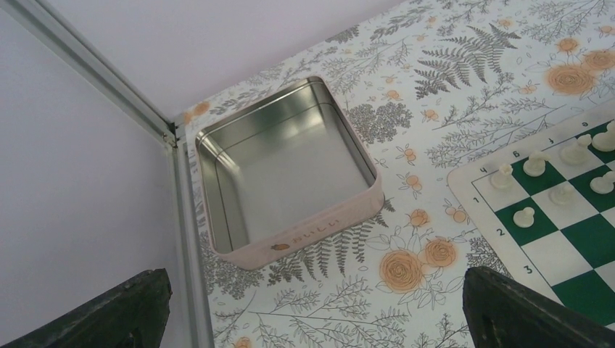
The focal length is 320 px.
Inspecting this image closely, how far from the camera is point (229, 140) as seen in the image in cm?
43.1

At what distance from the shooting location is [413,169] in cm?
35.0

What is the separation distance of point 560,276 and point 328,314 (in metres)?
0.202

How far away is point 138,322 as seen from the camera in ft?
0.262

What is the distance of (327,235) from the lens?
0.337 m

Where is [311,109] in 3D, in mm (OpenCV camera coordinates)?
(4, -86, 427)

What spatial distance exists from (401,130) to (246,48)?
28.2 centimetres

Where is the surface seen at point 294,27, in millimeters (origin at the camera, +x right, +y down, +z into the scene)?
(-23, -229, 494)

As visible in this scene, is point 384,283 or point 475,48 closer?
point 384,283

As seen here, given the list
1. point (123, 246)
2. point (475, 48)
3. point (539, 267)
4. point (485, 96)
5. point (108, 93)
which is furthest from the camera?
point (108, 93)

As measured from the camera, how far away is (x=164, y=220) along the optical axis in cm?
43.3

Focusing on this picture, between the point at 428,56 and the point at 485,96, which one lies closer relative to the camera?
the point at 485,96

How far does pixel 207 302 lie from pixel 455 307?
25.5cm

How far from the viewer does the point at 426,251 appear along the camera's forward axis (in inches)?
11.90

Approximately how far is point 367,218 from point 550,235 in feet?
0.538

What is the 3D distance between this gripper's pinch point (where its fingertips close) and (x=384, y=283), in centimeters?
22.7

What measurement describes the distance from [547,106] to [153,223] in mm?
490

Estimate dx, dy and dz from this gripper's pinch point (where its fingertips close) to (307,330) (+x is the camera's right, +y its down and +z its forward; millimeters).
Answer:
(-3, 116, 203)

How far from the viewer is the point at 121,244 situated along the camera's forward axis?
0.345 metres

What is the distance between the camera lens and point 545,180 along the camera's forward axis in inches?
11.85

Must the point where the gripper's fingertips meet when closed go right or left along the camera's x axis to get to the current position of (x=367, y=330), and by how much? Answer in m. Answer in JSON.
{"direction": "right", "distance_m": 0.051}

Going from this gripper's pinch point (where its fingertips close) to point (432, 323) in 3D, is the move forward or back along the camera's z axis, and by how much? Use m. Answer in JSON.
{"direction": "forward", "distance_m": 0.175}

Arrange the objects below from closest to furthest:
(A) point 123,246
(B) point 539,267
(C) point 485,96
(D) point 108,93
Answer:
(B) point 539,267 < (A) point 123,246 < (C) point 485,96 < (D) point 108,93

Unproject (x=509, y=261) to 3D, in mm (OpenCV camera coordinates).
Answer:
(178, 78, 276)

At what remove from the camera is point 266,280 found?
336 mm

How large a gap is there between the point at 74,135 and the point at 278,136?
238 mm
